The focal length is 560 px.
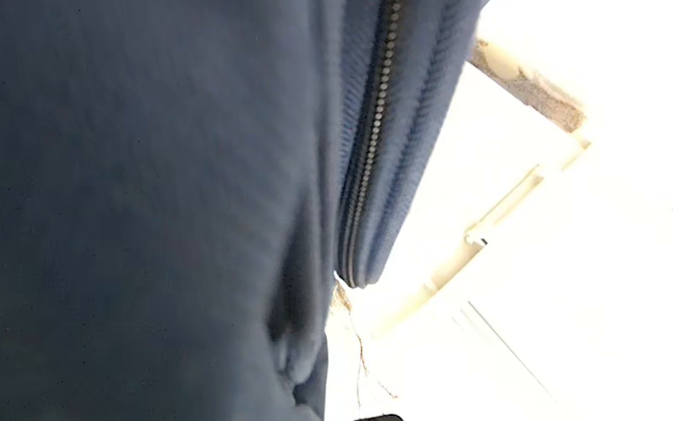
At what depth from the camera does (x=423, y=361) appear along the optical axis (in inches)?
39.68

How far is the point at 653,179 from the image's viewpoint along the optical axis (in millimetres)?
673

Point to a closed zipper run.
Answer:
(389, 32)

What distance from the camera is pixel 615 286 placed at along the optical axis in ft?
2.626

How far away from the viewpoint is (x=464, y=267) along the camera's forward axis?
1.694 ft

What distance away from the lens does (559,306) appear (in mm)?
896

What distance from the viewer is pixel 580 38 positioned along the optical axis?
623 millimetres

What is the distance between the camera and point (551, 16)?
2.050 feet
